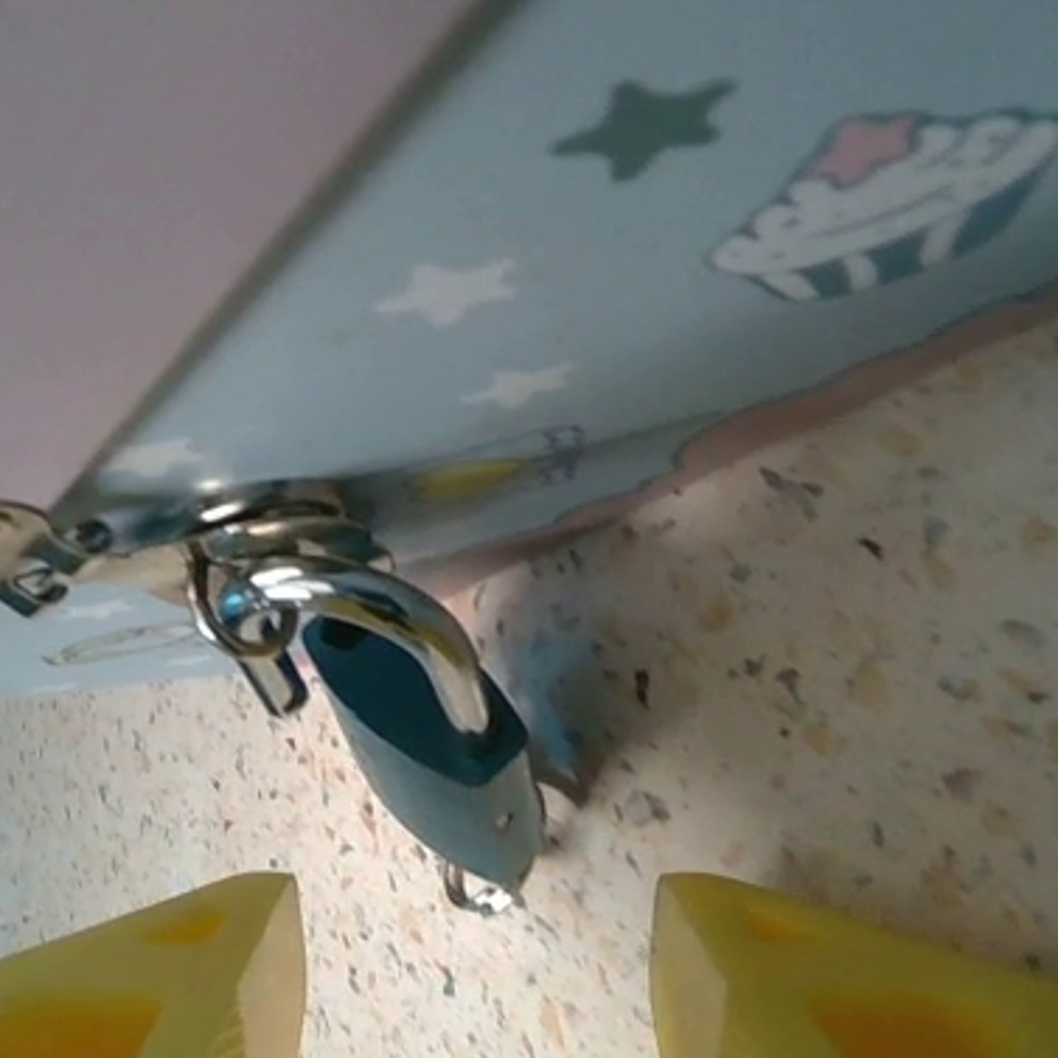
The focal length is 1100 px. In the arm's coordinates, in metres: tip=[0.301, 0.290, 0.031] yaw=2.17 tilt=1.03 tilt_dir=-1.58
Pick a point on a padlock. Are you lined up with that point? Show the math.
Padlock: pixel (430, 750)
Where the gripper would land, going straight down: (665, 884)
Error right in the picture ≈ -0.004 m
Error up in the picture ≈ 0.015 m
Picture right, in the arm's axes = (cos(yaw), sin(yaw)) = (cos(2.17), sin(2.17)) = (-0.564, 0.826)
Picture up, in the arm's axes = (-sin(yaw), cos(yaw)) = (-0.826, -0.564)
Move = error right × picture right + error up × picture up = -0.004 × (-0.564, 0.826) + 0.015 × (-0.826, -0.564) = (-0.010, -0.012) m
Goal = tip + move = (0.301, 0.290) + (-0.010, -0.012) = (0.291, 0.278) m
Length of the move = √((-0.010)² + (-0.012)²) = 0.016 m
Lined up (within 0.02 m)? 0.016 < 0.02, so yes
